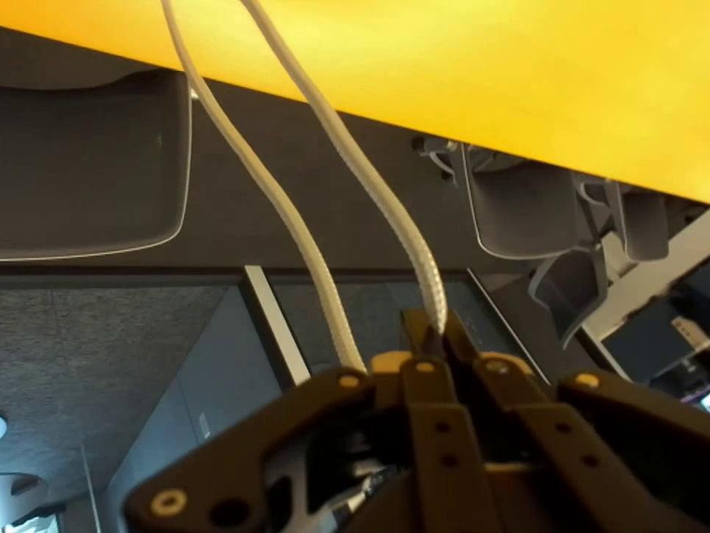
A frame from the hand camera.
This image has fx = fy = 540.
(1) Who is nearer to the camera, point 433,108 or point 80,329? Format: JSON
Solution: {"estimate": "point 433,108"}
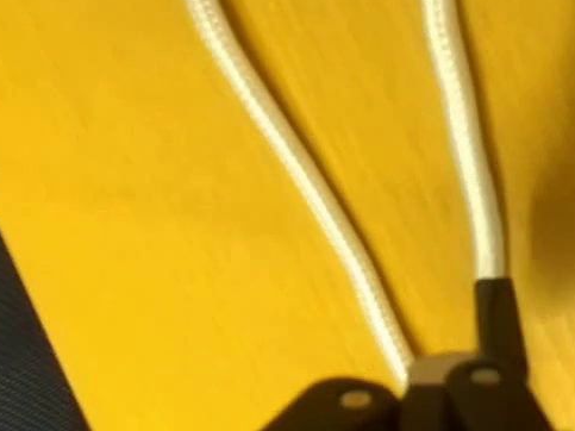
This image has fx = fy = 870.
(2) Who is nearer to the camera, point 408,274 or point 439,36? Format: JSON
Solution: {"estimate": "point 439,36"}
